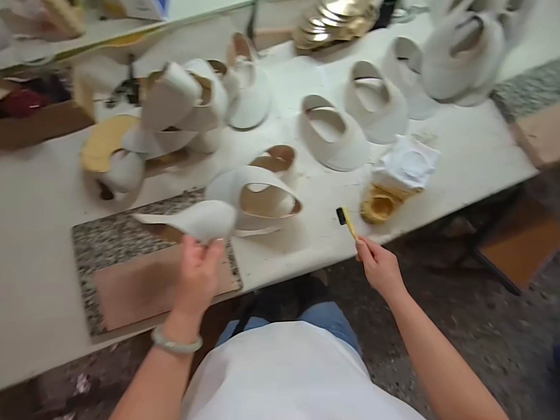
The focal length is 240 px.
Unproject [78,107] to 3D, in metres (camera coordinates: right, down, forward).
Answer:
(-0.529, -0.269, 0.639)

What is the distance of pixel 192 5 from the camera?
71.9cm

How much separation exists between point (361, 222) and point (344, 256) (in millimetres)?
105

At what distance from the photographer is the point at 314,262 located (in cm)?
67.8

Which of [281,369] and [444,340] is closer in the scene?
[281,369]

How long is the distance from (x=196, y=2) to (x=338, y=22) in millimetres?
423

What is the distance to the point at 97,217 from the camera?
662 millimetres

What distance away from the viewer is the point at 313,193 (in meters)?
0.693

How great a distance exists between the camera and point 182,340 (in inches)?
13.23

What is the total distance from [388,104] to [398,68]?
11.0 cm

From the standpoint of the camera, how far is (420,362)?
390 millimetres

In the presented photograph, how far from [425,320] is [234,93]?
2.180 ft

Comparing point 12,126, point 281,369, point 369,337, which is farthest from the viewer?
point 369,337

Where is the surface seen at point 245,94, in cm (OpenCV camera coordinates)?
(-9.9, -33.2, 70.2)

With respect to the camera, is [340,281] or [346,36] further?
[340,281]

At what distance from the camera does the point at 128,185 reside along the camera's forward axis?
0.598 m

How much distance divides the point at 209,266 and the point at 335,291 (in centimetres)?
116.1

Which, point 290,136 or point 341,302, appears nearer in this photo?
point 290,136

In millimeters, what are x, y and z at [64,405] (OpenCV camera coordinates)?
(-1033, 933, 1165)

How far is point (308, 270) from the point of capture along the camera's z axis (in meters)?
0.675

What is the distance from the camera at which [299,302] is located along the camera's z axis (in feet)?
4.256

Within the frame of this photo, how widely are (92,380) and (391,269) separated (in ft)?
5.287

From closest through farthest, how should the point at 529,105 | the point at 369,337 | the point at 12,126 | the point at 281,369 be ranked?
the point at 281,369
the point at 12,126
the point at 529,105
the point at 369,337
